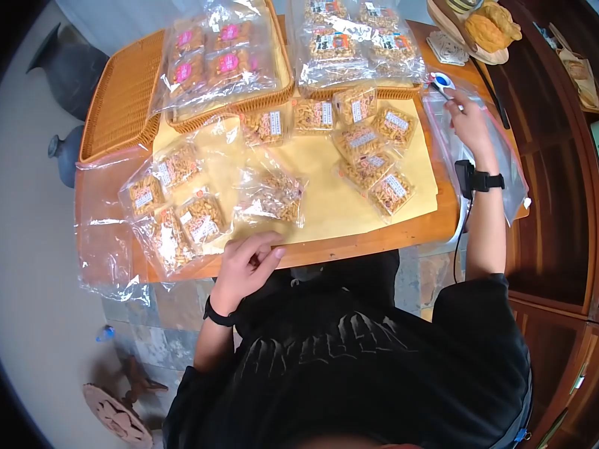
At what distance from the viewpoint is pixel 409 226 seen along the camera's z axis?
0.382 meters

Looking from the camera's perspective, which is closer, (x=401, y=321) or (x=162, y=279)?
(x=401, y=321)

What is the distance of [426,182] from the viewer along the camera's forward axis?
379 millimetres

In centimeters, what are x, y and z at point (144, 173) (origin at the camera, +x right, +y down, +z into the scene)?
(-31.1, -9.8, 37.5)

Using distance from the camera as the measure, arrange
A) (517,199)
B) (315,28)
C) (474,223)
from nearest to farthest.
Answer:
(315,28) < (474,223) < (517,199)

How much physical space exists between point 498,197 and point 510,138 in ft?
0.971

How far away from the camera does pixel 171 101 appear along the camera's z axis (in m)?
0.340

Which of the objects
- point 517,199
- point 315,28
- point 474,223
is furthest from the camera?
point 517,199

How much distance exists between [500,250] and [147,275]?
2.158 feet

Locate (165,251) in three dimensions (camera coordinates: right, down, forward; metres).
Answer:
(-0.241, 0.047, 0.361)

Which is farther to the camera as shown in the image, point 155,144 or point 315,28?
point 155,144

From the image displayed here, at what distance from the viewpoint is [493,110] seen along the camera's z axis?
0.388m

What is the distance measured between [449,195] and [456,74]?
34.5cm

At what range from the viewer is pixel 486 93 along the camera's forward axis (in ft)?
1.277

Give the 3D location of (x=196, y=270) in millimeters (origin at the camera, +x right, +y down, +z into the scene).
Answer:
(-188, 83, 385)

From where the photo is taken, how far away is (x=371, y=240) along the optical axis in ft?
1.263

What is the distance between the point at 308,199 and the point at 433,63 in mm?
479

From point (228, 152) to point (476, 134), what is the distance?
423 millimetres

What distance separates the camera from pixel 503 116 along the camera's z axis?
0.374 meters

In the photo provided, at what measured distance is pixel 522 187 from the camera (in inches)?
14.71

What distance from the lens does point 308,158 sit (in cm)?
38.4

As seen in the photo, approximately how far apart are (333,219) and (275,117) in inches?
7.92
